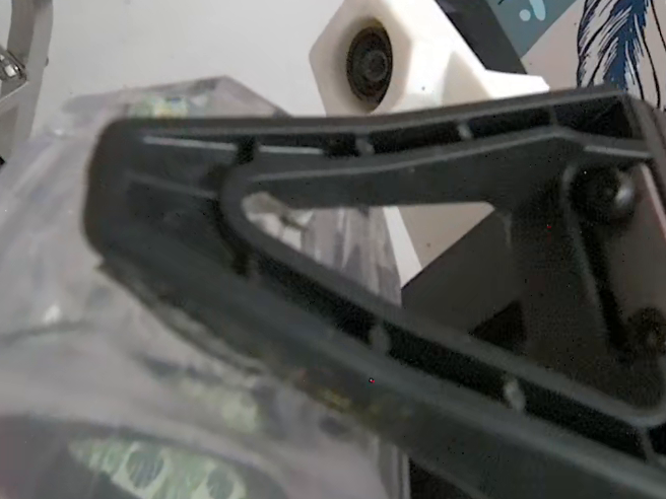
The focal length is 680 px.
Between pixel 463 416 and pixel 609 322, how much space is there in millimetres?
32

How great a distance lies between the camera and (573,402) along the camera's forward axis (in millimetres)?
73

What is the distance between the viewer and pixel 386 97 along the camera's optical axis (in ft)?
0.550

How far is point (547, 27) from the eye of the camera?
22.70 inches

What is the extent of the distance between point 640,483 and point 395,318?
0.030m

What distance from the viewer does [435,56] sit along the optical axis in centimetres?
15.9

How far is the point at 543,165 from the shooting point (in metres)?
0.098

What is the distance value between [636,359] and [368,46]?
0.111 meters

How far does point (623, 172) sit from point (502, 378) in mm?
39

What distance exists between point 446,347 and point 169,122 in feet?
0.124

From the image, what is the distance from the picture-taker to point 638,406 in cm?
7.8

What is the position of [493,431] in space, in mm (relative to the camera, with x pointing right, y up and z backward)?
(17, -18, -71)

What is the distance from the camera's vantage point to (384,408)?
2.86 inches

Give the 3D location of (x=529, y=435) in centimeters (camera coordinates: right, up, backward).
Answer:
(2.1, -1.8, -7.1)

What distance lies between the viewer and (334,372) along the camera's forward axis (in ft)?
0.235

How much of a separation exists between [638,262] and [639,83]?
0.528 metres

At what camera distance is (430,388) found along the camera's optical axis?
7.1cm

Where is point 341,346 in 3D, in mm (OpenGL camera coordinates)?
(1, -9, -71)
